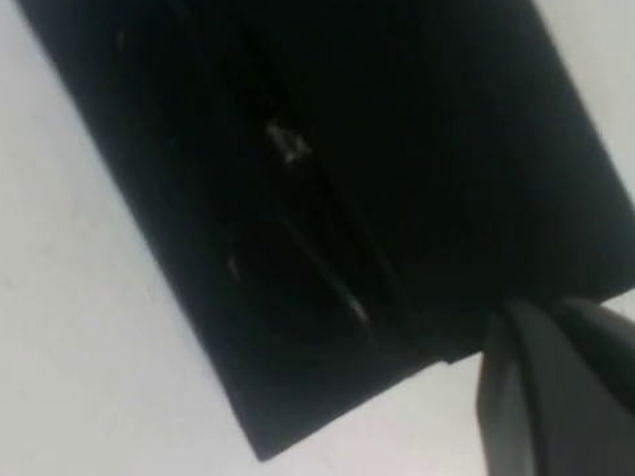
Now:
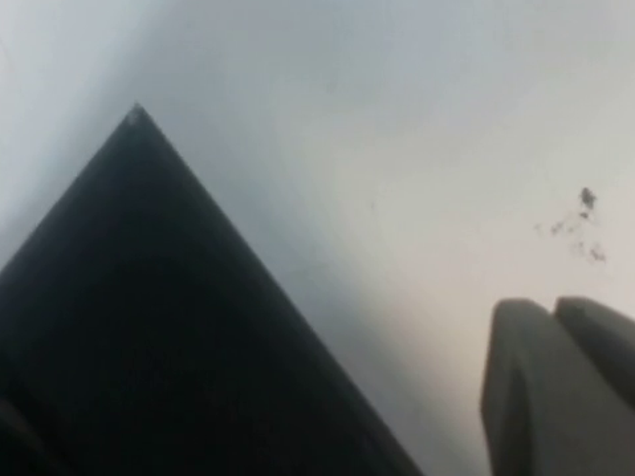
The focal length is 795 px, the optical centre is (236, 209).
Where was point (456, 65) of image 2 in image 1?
out of view
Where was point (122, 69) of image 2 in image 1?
out of view
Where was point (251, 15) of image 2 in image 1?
out of view
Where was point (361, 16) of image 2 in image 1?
out of view
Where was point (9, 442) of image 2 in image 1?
[154, 13]
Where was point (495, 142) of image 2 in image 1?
out of view
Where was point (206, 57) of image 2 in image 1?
out of view
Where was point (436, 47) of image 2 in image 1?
out of view
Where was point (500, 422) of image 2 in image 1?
on the gripper
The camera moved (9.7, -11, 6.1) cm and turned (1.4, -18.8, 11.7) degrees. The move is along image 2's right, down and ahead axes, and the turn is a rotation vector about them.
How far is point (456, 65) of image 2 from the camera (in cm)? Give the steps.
In image 1: out of view, so can't triangulate
Estimated depth ≈ 18.5 cm
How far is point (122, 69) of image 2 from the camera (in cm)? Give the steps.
In image 1: out of view, so can't triangulate
Estimated depth ≈ 20.9 cm
